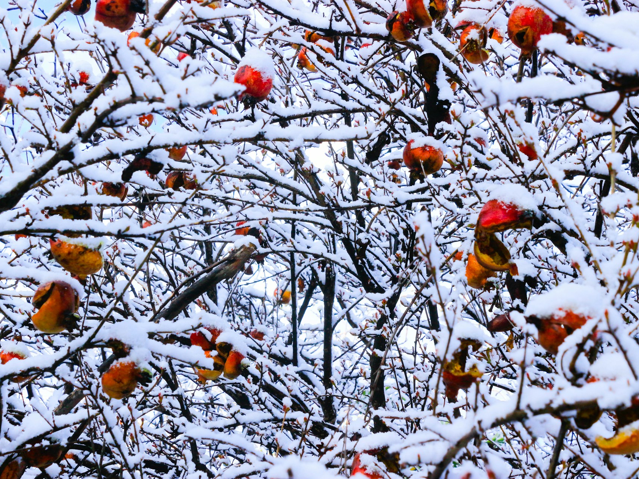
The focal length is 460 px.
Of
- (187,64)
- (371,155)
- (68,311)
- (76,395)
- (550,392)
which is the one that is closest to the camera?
(550,392)

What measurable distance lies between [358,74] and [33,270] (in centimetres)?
190

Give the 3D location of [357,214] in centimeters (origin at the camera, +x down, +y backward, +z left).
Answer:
(-20, -372, -31)

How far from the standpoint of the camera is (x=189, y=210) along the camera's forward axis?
155 inches

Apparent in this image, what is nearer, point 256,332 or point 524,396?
point 524,396

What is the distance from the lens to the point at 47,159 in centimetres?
138

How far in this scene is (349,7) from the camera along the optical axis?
2285 mm

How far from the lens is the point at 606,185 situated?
2402mm

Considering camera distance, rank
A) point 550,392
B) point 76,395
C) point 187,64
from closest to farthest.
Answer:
point 550,392, point 187,64, point 76,395

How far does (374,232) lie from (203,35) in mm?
2196

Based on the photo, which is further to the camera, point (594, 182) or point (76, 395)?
point (594, 182)

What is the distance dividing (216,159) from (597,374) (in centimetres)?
297

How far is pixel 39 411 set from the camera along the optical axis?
1.76m

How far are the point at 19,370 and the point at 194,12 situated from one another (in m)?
1.35

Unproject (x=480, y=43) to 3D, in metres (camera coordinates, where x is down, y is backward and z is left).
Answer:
(-0.88, -2.06, -0.72)

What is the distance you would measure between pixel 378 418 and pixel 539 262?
140 cm

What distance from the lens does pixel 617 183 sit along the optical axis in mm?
2121

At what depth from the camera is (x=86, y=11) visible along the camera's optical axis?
2.39 metres

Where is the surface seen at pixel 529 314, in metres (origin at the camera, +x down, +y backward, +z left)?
(0.19, -1.15, -0.53)

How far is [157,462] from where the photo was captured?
322cm

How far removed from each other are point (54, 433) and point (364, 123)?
2.82 m

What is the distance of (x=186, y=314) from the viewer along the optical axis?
3998mm

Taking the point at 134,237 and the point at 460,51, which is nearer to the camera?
the point at 134,237
